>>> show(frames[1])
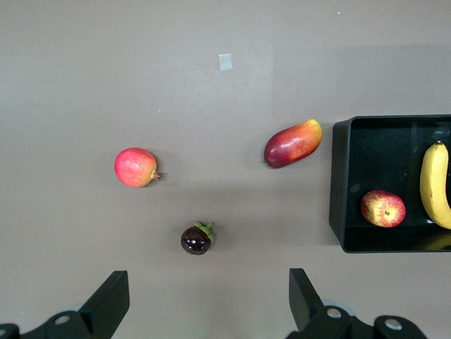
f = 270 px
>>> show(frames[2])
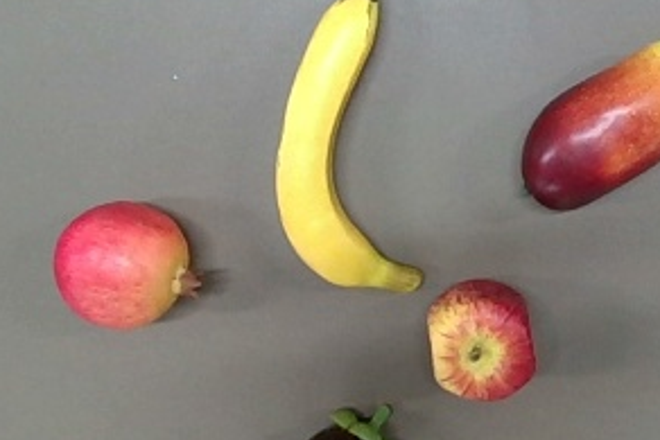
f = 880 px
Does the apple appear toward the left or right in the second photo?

right

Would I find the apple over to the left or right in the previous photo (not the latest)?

right

